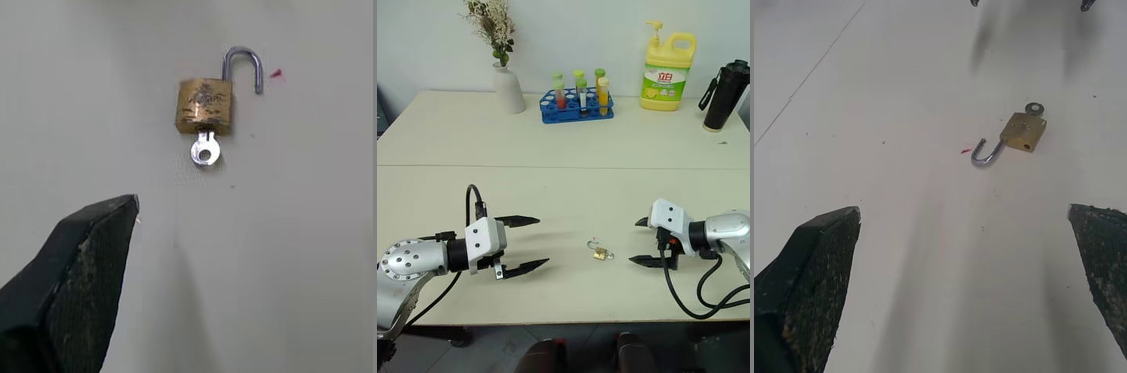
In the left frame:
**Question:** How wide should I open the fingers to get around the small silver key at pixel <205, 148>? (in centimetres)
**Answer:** It's about 1.2 centimetres across.

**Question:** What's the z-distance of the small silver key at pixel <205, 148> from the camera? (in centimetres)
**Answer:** Maybe 16.5 centimetres.

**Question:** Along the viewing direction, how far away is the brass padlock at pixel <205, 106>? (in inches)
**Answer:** Maybe 6.4 inches.

